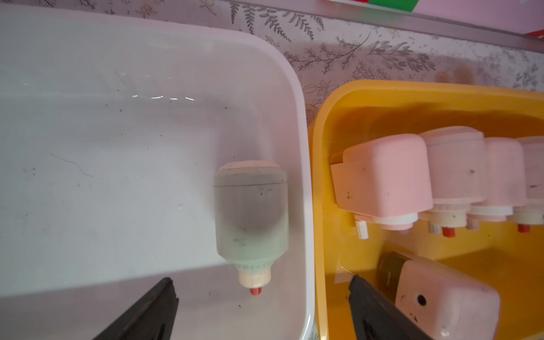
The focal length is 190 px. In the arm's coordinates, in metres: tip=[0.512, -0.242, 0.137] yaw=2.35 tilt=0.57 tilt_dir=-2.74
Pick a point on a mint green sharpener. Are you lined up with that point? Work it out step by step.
Mint green sharpener: pixel (251, 218)
Where the gripper would land: (256, 263)
Offset right in the picture ≈ -0.004 m
Offset up in the picture ≈ 0.026 m
Picture right, in the arm's axes = (cos(yaw), sin(yaw)) = (cos(2.35), sin(2.35)) = (-0.703, 0.711)
Picture up, in the arm's axes = (-sin(yaw), cos(yaw)) = (-0.711, -0.703)
Move = offset right × picture right + offset up × picture up = -0.004 × (-0.703, 0.711) + 0.026 × (-0.711, -0.703) = (-0.016, -0.021) m
New position = tip + move = (0.512, -0.242) + (-0.016, -0.021) = (0.496, -0.263) m
Distance to move = √((-0.016)² + (-0.021)²) = 0.026 m
Lined up (within 0.02 m)? 0.026 ≥ 0.02, so no
